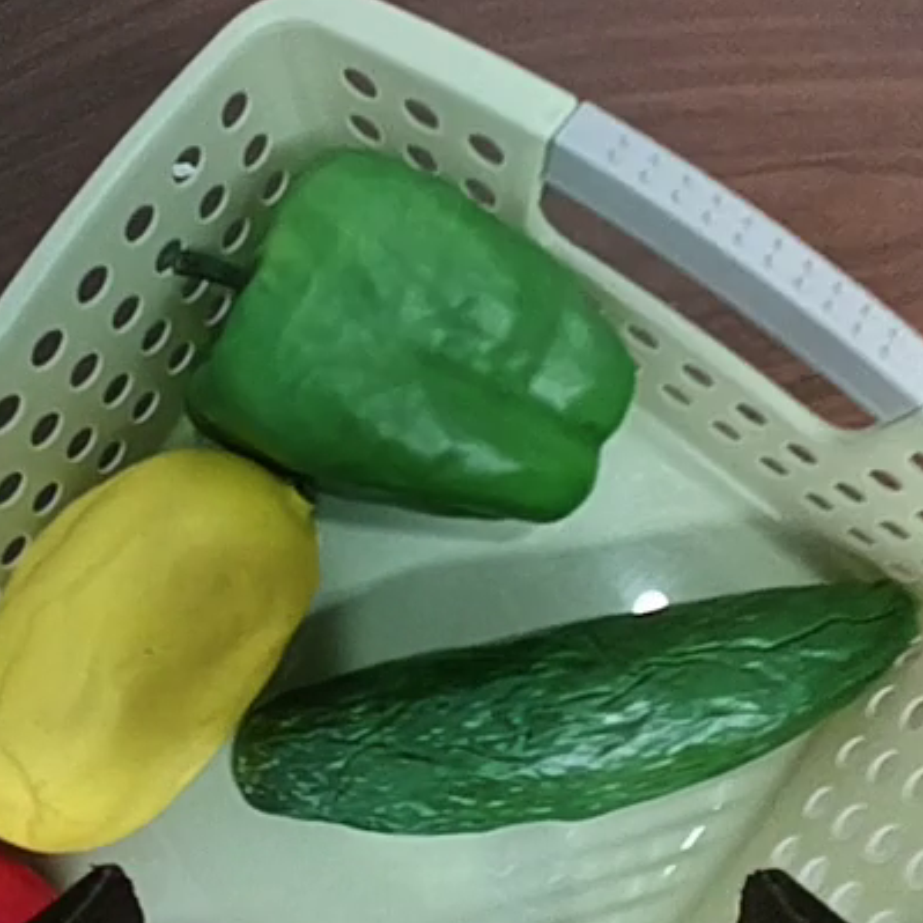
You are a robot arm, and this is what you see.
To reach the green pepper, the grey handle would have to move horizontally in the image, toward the left.
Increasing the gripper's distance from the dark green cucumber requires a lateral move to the left.
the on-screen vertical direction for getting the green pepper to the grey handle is up
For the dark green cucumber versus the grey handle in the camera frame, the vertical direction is down.
